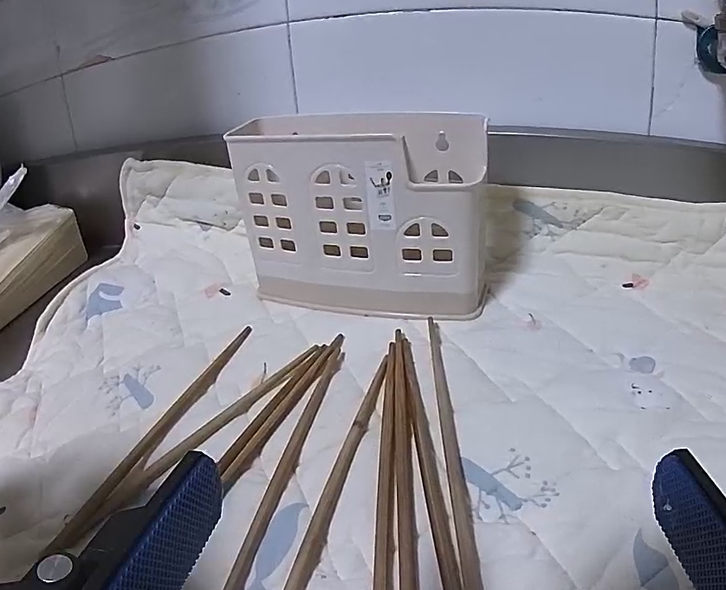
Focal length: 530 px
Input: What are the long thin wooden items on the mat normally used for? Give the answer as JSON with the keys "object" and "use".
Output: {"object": "chopsticks", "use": "picking up and eating food"}
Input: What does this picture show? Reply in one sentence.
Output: Wooden chopsticks lie spread out on a pale quilted mat in front of an empty-looking cream plastic holder, with a gripper's blue jaws at the edges.
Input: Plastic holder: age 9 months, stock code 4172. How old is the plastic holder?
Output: 9 months
Input: Find the real distance, not the image one, between the chopsticks @ column 400, row 497 and the spot at pixel column 191, row 215.
Output: About 0.391m
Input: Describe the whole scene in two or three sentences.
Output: A cream plastic holder with window-shaped cutouts stands on a pale quilted mat printed with birds, against a tiled wall. Several wooden sticks that look like chopsticks are fanned out in front of it. Two blue textured gripper jaws reach in from the lower left and right.
